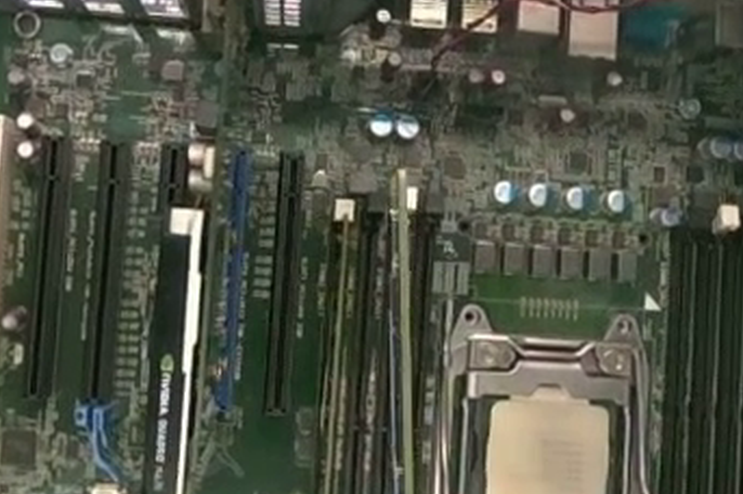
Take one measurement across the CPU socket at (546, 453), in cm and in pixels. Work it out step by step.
Physical size ~ 7.1 cm
Edges: (449, 453), (646, 453)
Size in pixels = 646 - 449 = 197 px
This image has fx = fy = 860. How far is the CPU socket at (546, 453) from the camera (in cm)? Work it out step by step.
Distance = focal length * physical size / size in pixels = 860 * 7.1 / 197 = 31.0 cm
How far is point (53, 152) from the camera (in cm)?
29.1
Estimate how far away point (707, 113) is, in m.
0.318
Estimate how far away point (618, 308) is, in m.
0.310
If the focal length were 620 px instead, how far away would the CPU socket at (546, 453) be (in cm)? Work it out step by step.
Distance = focal length * physical size / size in pixels = 620 * 7.1 / 197 = 22.3 cm
